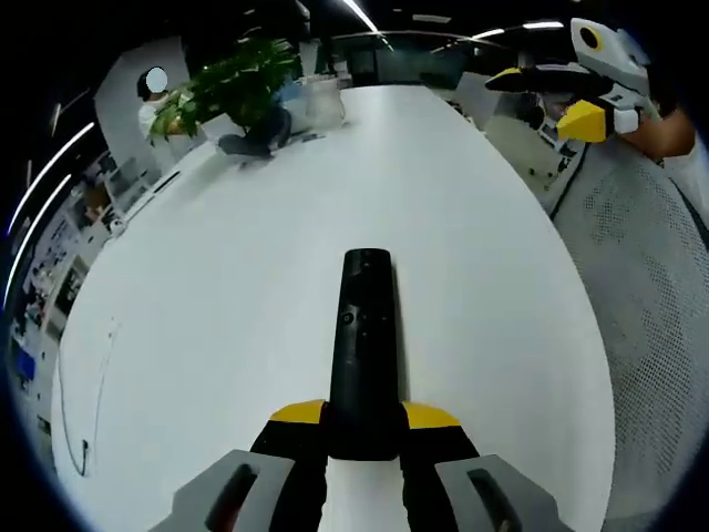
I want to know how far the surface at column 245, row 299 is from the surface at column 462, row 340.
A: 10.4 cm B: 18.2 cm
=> B
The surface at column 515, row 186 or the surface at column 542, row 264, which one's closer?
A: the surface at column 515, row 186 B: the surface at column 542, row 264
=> B
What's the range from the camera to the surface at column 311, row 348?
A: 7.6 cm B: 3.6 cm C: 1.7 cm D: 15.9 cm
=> D
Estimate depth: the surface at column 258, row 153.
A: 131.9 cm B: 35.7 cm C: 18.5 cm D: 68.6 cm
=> B
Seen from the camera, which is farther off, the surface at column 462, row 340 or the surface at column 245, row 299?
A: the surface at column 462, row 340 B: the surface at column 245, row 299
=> B
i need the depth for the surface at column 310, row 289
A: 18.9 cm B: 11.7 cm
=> A
